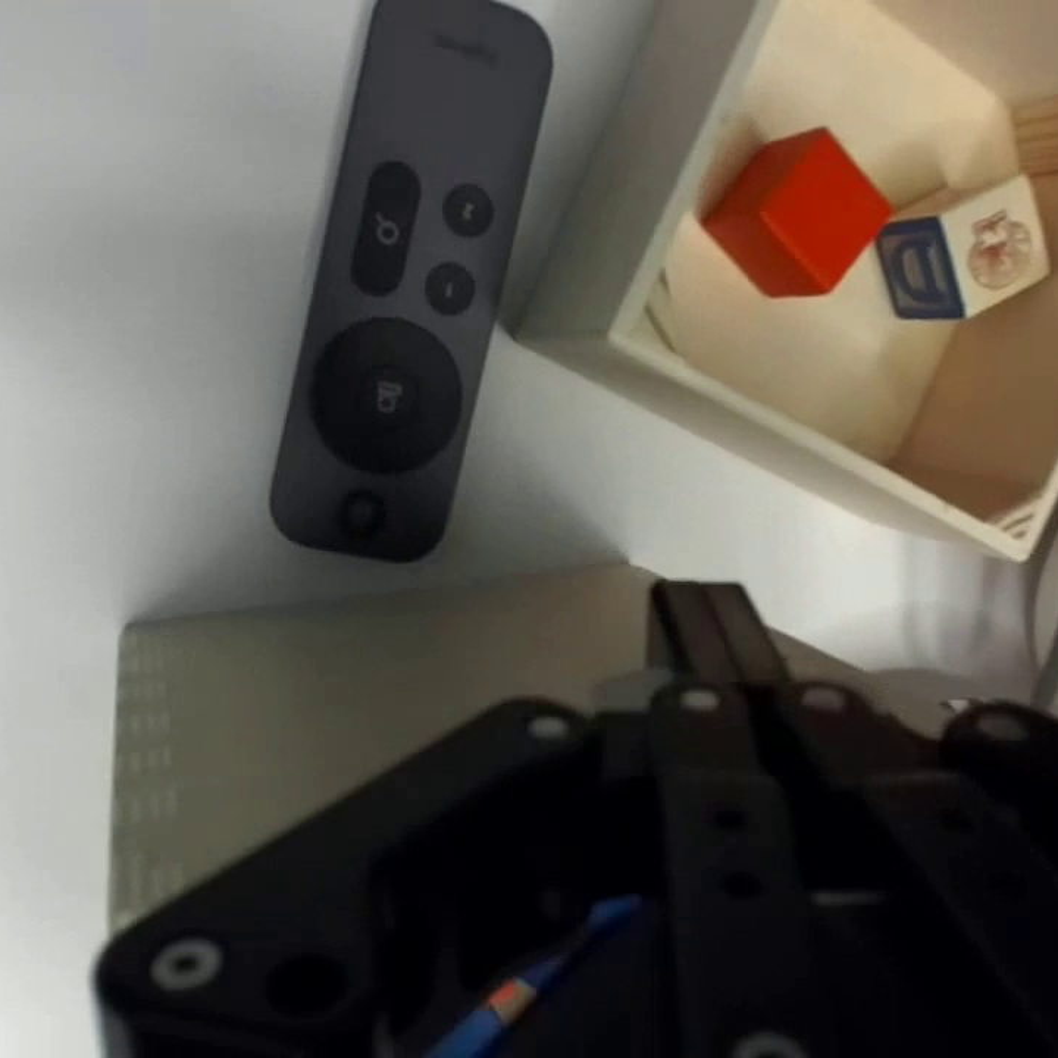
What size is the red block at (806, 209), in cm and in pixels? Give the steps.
Physical size ≈ 3.8 cm
Opposite edges: (741, 268), (856, 166)
Apparent size = sqrt((856 - 741)^2 + (268 - 166)^2) = 154 px
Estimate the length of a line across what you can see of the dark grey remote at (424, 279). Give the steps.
Physical size ≈ 4.5 cm
Opposite edges: (322, 256), (500, 296)
Apparent size = sqrt((500 - 322)^2 + (296 - 256)^2) = 182 px
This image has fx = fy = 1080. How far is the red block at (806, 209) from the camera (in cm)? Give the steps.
Distance = focal length * physical size / apparent size = 1080 * 3.8 / 154 = 26.6 cm
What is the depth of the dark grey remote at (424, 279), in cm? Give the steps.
Distance = focal length * physical size / apparent size = 1080 * 4.5 / 182 = 26.7 cm
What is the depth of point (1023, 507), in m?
0.272
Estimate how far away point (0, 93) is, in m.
0.238
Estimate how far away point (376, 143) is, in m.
0.259
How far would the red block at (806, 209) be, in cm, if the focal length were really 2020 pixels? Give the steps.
Distance = focal length * physical size / apparent size = 2020 * 3.8 / 154 = 49.8 cm
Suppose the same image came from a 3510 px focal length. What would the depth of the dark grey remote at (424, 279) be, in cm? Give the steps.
Distance = focal length * physical size / apparent size = 3510 * 4.5 / 182 = 86.8 cm
